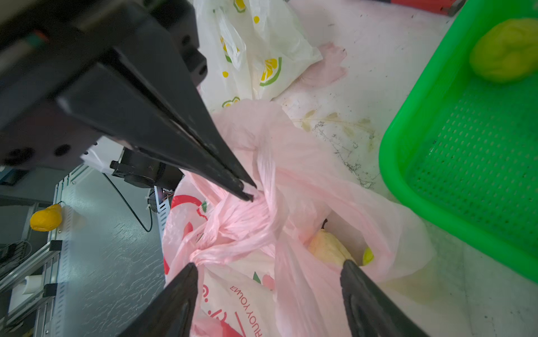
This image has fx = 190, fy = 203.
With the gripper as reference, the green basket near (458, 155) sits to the right.
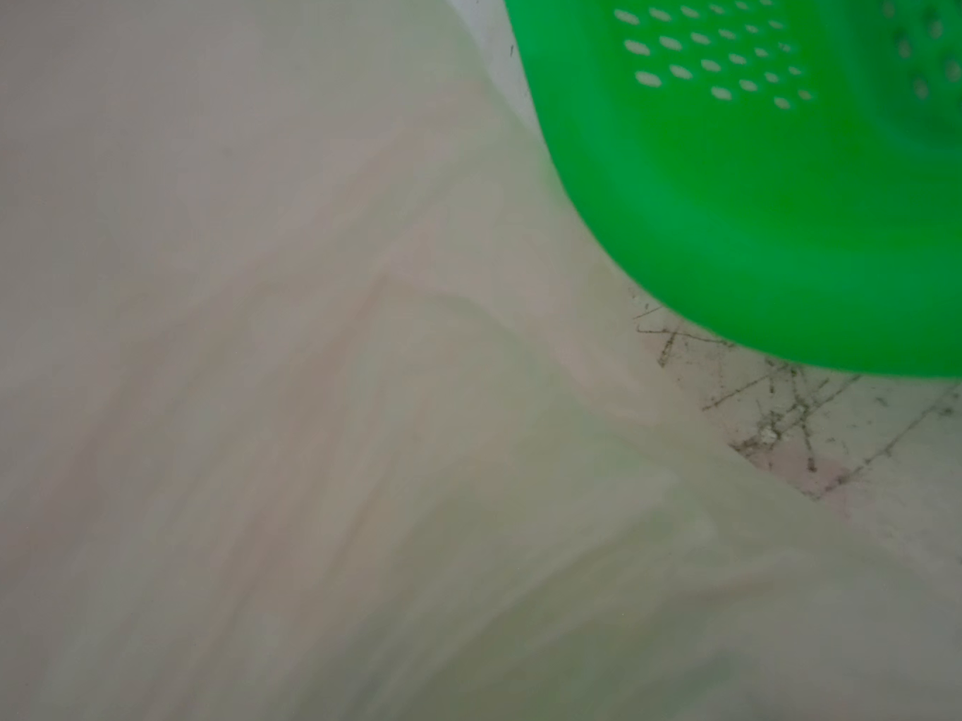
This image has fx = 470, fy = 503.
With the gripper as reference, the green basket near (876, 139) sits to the right.
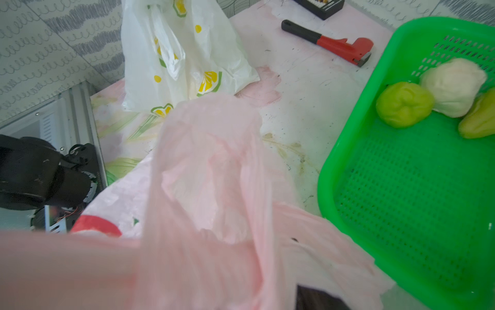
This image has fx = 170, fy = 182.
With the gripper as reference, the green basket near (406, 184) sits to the right.
